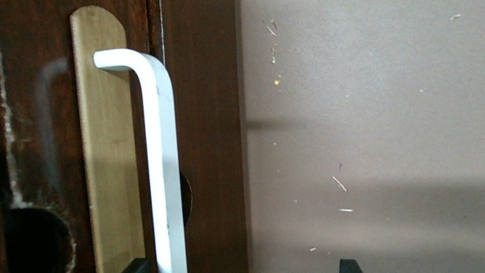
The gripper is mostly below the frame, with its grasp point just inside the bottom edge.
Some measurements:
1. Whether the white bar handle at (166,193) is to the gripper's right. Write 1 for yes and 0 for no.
0
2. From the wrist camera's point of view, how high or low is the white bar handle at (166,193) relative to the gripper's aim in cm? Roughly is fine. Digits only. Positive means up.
4
